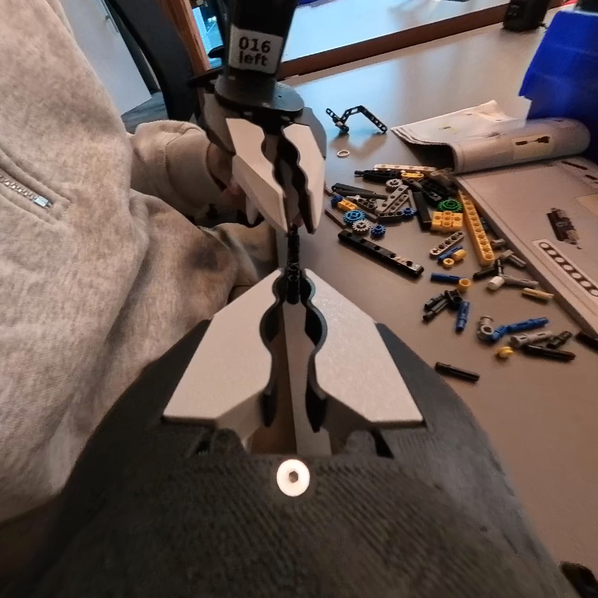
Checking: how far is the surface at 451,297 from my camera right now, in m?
0.195 m.
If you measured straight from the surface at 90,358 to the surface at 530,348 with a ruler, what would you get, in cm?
Close to 25.3 cm.
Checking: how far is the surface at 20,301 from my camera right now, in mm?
It's 118 mm away.
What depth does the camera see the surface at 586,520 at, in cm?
Around 12.4 cm.
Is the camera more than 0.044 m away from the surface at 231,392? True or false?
True.
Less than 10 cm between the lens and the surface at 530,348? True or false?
False.
